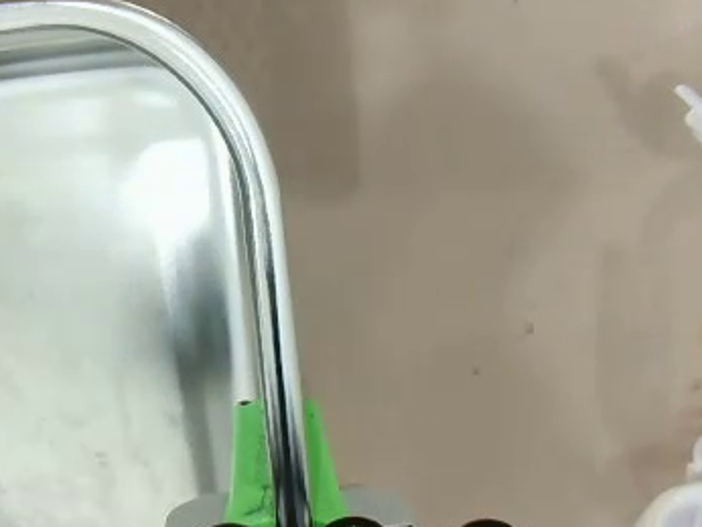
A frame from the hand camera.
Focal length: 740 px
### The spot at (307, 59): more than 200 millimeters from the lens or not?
yes

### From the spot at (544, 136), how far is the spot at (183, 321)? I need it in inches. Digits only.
6

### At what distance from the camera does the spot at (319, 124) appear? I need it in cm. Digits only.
26

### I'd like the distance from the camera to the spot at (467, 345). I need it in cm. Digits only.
28

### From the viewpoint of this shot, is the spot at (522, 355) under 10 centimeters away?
no

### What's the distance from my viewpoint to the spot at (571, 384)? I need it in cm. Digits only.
29

